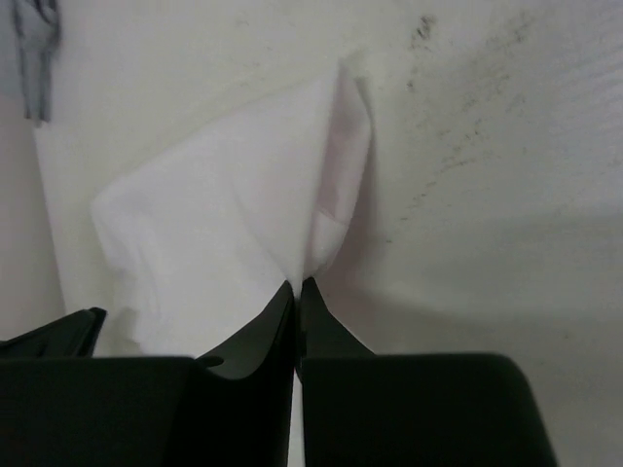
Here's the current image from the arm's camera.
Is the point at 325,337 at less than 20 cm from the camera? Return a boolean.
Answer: True
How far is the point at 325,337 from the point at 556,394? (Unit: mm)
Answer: 82 mm
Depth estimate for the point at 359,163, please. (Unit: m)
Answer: 0.157 m
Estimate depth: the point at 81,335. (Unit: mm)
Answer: 319 mm
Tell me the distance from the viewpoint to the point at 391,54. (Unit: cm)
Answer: 14.3 cm
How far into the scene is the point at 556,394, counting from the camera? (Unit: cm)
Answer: 11.7 cm
